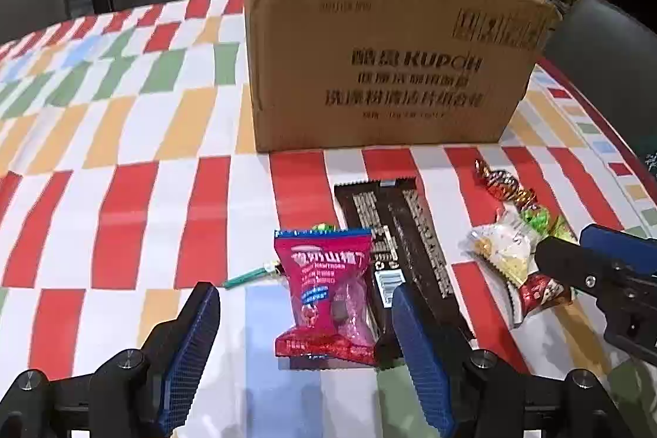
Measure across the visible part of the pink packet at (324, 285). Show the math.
True size ≈ 7.2 cm
Edge pixels: (324, 230), (326, 358)
Size in pixels = √((326 − 324)² + (358 − 230)²) = 128 px
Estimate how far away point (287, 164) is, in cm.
28.7
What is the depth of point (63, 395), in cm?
6.2
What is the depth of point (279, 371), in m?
0.18
